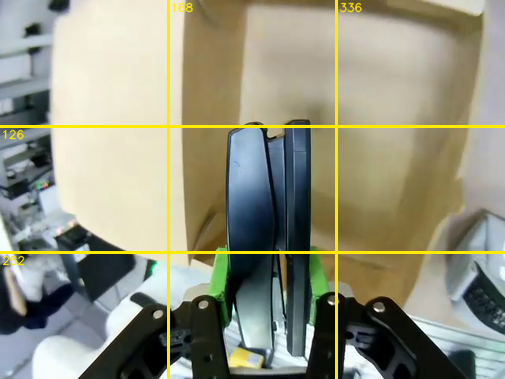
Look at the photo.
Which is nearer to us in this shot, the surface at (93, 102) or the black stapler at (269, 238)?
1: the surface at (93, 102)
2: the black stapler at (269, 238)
2: the black stapler at (269, 238)
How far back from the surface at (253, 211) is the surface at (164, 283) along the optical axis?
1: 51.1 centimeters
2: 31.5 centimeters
2: 31.5 centimeters
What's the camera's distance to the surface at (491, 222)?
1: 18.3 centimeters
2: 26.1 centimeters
1: 18.3 centimeters
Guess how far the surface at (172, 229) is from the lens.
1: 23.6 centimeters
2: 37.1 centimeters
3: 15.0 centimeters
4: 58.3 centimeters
1: 23.6 centimeters
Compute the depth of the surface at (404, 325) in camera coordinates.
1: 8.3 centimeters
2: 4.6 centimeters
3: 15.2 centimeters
1: 8.3 centimeters
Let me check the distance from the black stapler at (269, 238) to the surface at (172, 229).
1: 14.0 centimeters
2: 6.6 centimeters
1: 14.0 centimeters
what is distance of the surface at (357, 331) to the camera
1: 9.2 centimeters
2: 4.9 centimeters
1: 9.2 centimeters
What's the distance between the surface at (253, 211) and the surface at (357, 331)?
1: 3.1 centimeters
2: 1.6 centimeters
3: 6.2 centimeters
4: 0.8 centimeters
3: 6.2 centimeters
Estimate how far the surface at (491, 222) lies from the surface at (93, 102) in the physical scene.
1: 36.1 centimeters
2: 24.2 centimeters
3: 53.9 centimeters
1: 36.1 centimeters
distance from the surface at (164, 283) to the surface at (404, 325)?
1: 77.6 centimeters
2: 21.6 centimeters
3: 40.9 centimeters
3: 40.9 centimeters
